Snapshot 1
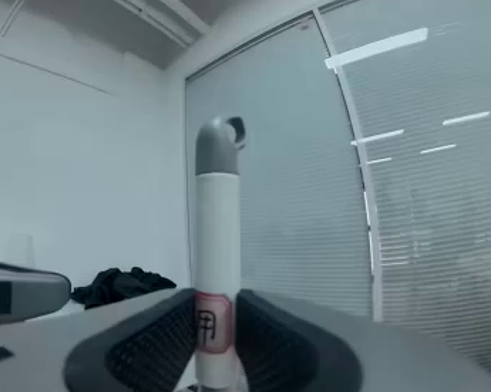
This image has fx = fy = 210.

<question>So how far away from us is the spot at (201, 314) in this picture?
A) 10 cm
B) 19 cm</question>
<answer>A)</answer>
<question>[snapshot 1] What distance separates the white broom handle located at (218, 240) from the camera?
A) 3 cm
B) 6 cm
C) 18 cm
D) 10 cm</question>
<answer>D)</answer>
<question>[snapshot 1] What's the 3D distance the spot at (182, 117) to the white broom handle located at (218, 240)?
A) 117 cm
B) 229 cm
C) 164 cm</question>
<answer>C)</answer>
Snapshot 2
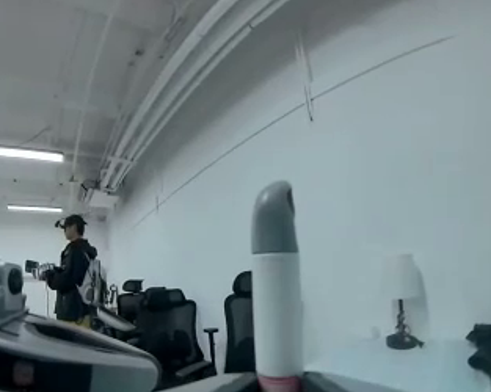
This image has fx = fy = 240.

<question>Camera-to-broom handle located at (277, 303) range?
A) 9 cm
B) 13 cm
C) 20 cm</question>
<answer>A)</answer>
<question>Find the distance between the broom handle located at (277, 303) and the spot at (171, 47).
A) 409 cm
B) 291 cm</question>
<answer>B)</answer>
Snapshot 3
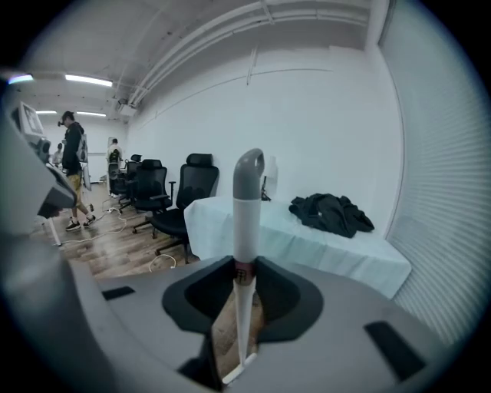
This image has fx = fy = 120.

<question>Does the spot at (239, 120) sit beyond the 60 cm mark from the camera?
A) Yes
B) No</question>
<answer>A)</answer>
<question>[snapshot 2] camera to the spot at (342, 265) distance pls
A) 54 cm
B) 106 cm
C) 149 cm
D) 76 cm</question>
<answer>B)</answer>
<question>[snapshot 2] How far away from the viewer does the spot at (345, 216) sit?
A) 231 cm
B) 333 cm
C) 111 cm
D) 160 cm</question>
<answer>C)</answer>
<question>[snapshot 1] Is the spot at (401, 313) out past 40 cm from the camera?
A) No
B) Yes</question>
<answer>B)</answer>
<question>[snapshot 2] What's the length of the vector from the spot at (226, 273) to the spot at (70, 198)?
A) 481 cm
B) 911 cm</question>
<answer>A)</answer>
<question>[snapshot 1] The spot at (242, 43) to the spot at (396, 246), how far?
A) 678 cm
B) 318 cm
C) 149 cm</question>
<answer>C)</answer>
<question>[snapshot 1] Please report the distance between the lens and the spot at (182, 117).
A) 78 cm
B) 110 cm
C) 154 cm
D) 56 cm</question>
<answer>C)</answer>
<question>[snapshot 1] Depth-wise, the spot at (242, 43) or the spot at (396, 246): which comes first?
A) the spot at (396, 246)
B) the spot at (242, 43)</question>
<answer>A)</answer>
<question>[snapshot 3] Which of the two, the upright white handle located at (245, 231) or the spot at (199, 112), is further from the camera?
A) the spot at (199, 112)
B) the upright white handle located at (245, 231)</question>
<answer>A)</answer>
